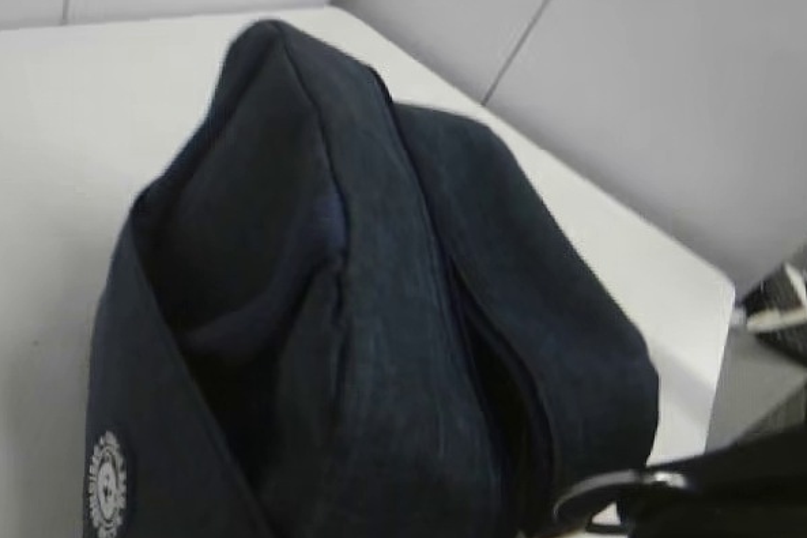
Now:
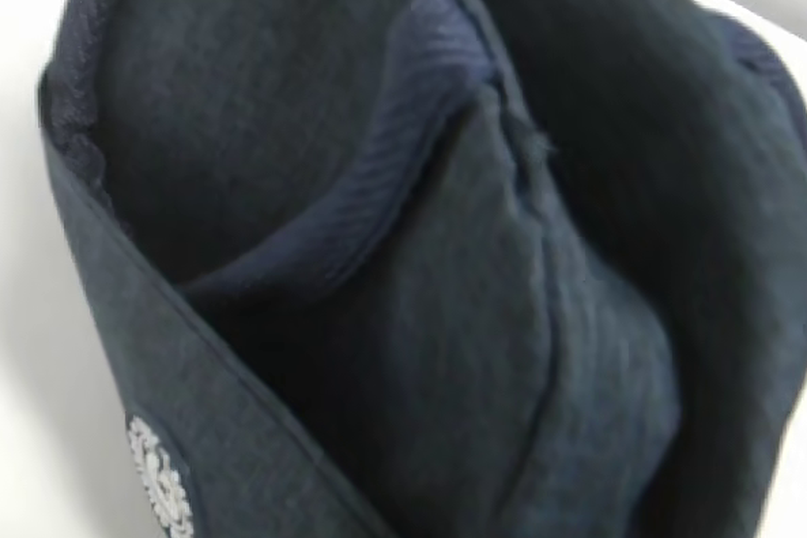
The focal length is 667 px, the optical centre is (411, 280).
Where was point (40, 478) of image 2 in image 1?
out of view
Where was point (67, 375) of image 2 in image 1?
out of view
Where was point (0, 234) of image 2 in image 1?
out of view
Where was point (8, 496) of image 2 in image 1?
out of view
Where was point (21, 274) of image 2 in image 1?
out of view
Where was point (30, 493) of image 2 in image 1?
out of view
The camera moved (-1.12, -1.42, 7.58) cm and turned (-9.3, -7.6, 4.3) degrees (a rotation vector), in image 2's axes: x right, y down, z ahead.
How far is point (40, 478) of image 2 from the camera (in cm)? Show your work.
In image 1: out of view, so can't triangulate
Estimated depth ≈ 23.6 cm
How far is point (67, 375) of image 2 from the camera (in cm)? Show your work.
In image 1: out of view, so can't triangulate
Estimated depth ≈ 25.8 cm
